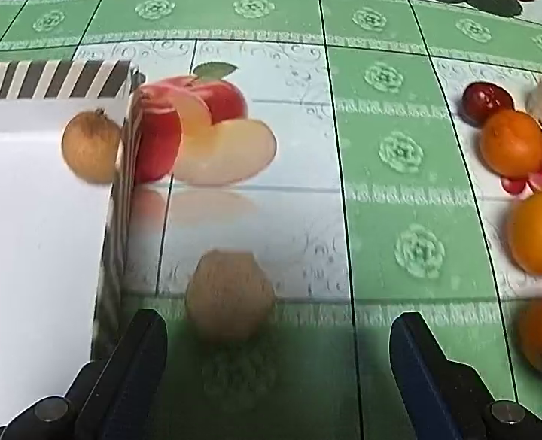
1. Where along the depth axis is the surface at column 147, row 270, counting from the camera?
A: 16 cm
B: 62 cm
C: 31 cm
A: 16 cm
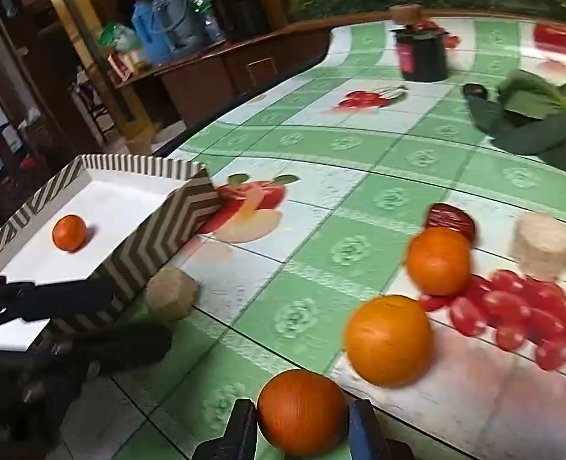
2. Where along the depth axis is the surface at column 60, row 338, counting from the camera?
A: 10 cm
B: 1 cm
C: 5 cm
D: 2 cm
A: 10 cm
